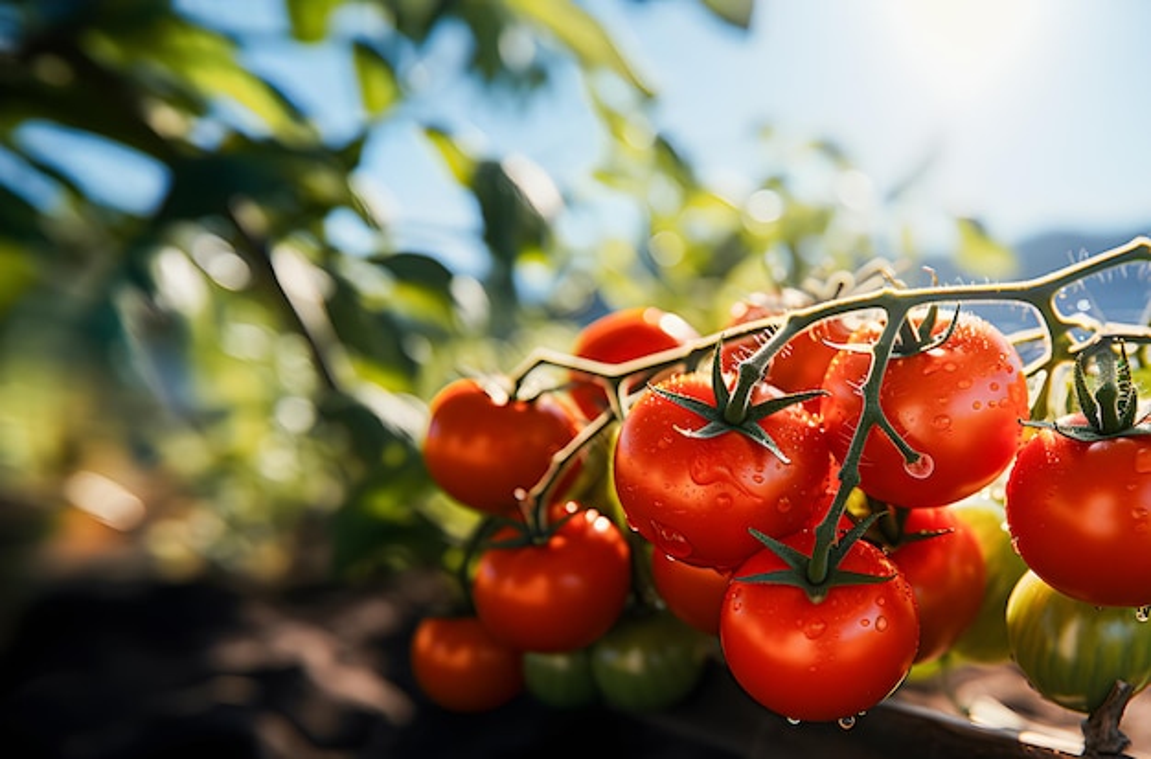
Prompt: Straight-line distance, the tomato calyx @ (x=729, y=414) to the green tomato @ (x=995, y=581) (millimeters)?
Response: 97 mm.

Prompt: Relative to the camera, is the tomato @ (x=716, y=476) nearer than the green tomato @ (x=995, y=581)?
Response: Yes.

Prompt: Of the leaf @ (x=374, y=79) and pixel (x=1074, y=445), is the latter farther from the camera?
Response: No.

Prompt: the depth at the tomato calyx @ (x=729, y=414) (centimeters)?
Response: 24.3 cm.

